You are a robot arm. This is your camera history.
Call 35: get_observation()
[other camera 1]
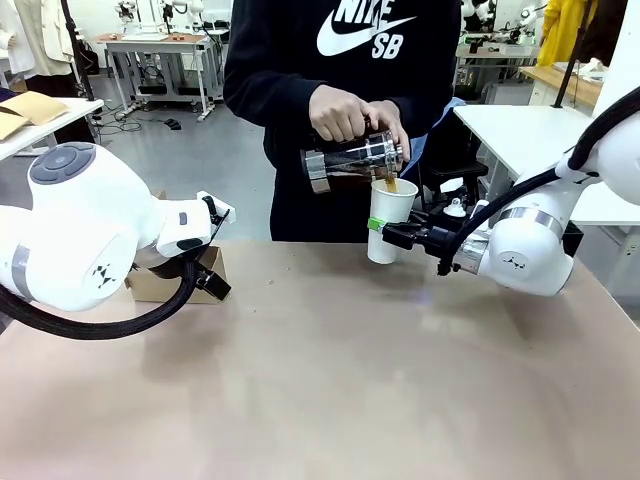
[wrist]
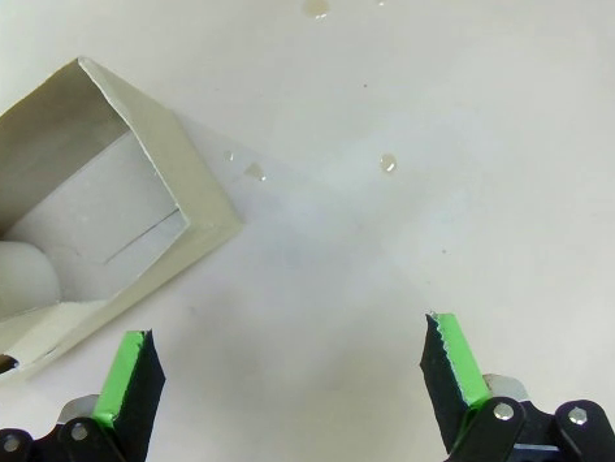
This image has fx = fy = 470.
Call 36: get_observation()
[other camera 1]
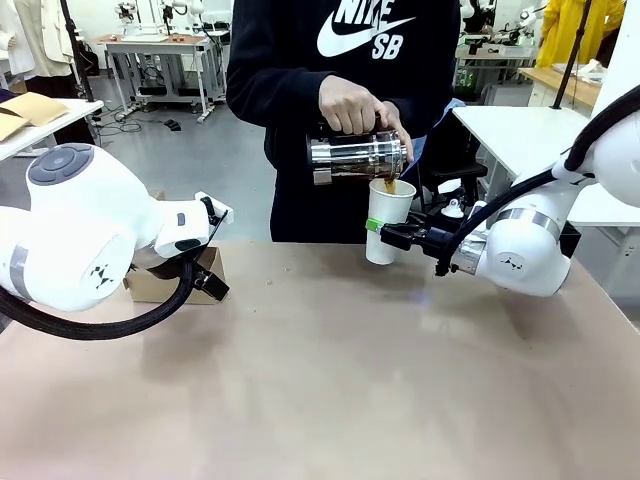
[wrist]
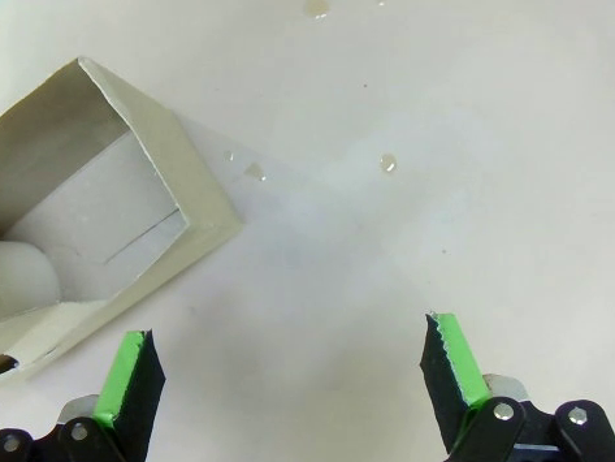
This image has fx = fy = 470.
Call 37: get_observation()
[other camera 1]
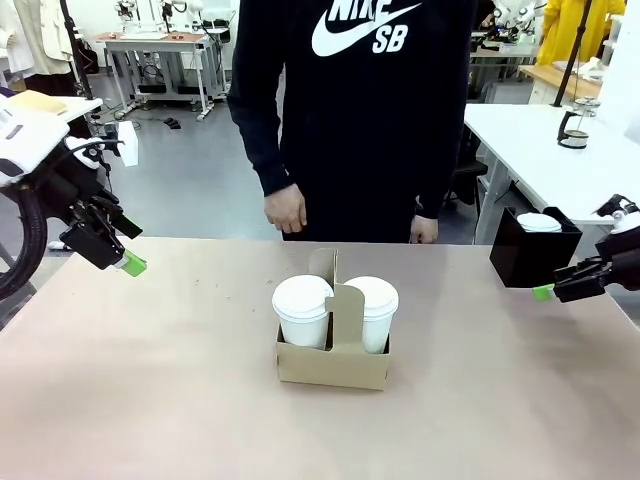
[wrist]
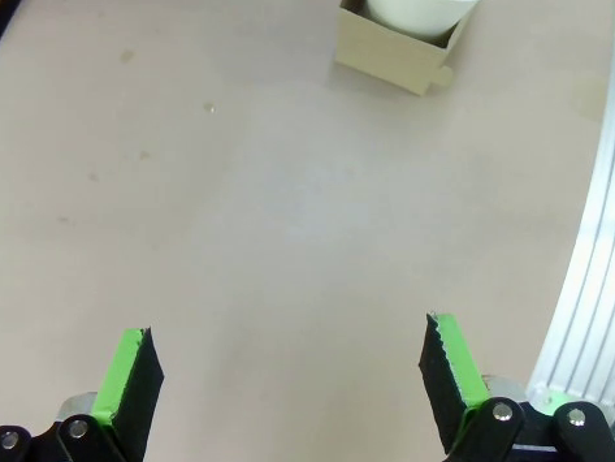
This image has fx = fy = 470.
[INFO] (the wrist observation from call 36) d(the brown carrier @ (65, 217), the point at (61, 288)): 4.2 cm
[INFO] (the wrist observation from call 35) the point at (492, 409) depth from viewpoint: 9.2 cm
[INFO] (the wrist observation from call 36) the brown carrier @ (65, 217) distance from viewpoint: 25.4 cm
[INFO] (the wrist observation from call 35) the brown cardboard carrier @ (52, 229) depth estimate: 25.5 cm
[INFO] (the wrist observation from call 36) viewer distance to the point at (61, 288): 25.4 cm
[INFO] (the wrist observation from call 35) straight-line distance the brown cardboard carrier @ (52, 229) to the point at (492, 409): 25.5 cm
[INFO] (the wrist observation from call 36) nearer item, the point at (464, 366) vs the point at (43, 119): the point at (464, 366)
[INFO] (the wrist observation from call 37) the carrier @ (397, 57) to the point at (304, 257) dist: 17.4 cm
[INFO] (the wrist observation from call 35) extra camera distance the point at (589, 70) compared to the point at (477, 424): 13.8 cm
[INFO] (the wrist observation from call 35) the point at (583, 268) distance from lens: 22.7 cm
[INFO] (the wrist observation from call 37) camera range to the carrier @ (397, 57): 33.5 cm
